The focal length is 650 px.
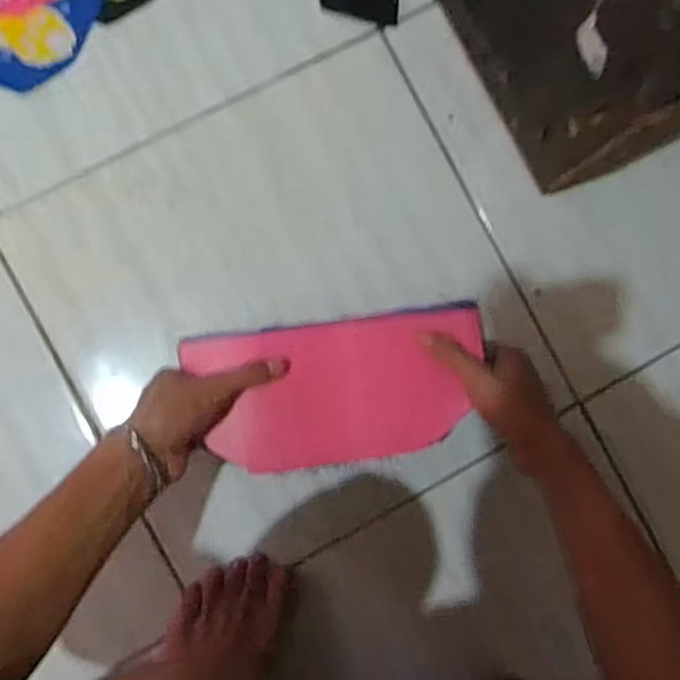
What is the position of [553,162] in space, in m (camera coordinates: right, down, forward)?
(0.182, -0.152, 0.561)

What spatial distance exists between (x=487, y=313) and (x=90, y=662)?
0.475m

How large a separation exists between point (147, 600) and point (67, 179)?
0.390 m

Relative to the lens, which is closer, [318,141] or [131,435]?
[131,435]

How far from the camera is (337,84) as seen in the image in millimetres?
610

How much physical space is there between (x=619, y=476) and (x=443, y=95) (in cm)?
39.2

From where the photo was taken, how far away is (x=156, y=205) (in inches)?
23.09

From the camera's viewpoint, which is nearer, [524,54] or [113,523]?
[113,523]

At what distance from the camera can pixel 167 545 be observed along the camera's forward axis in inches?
22.70

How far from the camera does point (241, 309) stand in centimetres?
59.0

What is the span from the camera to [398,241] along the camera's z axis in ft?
2.011

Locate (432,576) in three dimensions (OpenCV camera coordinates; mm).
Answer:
(83, 212, 588)

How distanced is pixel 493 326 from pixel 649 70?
25.2 centimetres

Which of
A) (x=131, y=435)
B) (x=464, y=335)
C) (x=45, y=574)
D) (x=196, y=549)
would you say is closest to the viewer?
(x=45, y=574)

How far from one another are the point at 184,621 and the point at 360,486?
0.187 m

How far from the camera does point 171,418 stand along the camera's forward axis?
440 mm

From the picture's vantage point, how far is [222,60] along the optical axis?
1.970 feet

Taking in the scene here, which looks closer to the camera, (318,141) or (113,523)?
(113,523)

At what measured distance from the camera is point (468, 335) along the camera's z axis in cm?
52.2

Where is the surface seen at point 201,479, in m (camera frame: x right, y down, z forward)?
(-0.124, 0.125, 0.586)

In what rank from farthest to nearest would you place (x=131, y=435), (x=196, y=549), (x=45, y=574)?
(x=196, y=549) > (x=131, y=435) > (x=45, y=574)

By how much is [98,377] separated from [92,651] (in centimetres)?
24.4

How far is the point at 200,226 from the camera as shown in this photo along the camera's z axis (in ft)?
1.942
